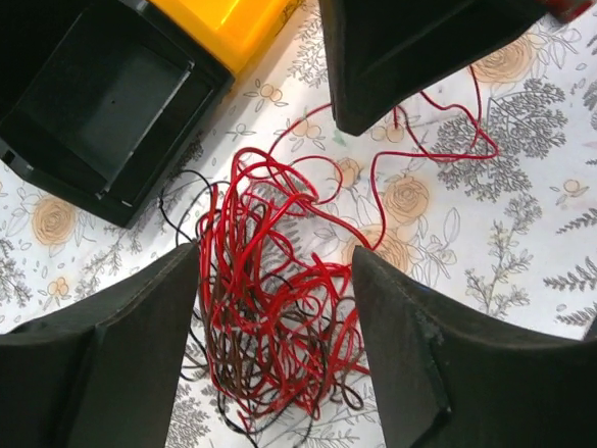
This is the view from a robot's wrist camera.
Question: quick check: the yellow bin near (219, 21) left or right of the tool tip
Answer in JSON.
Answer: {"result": "left"}

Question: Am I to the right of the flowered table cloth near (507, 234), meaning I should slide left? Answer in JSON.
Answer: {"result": false}

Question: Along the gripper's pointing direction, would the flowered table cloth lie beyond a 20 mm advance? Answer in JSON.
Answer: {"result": true}

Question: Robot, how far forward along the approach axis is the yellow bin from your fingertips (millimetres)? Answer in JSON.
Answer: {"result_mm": 156}

